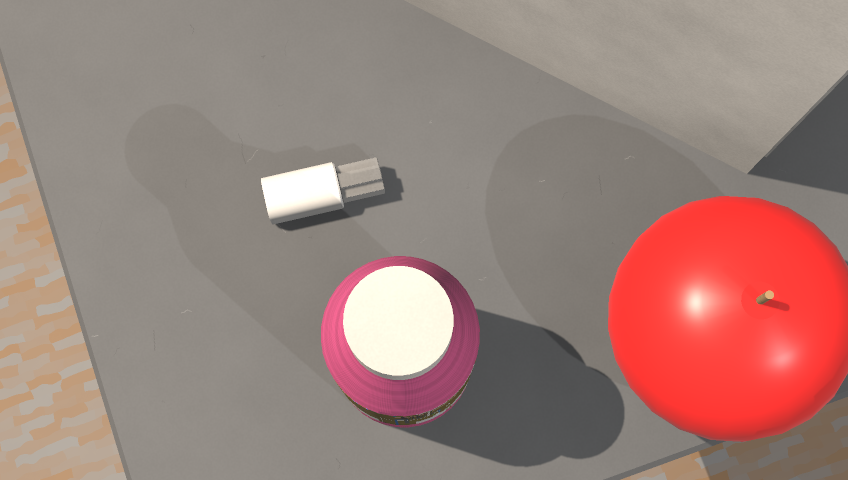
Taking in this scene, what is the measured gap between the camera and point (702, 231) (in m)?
0.387

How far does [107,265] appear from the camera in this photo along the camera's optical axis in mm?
449

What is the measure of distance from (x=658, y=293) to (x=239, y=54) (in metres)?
0.178

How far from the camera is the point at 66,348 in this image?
4.389ft

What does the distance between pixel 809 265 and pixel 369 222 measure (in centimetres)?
15.1

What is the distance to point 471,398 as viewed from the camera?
17.32 inches

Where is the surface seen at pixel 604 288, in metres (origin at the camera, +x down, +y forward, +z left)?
(0.017, 0.447, -0.063)

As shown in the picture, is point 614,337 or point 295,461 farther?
point 295,461

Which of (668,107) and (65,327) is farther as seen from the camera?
(65,327)

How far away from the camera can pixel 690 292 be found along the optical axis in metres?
0.379

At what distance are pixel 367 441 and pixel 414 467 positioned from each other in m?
0.018

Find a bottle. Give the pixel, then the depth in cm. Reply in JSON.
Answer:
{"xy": [401, 340], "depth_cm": 34.9}

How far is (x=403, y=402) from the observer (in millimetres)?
369

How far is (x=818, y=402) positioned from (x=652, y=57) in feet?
0.384

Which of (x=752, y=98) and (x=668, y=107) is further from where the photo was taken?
(x=668, y=107)

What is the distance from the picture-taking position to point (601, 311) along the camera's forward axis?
0.446m

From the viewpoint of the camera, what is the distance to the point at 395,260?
1.244 feet

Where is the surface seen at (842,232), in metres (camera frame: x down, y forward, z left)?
(-0.003, 0.451, -0.146)
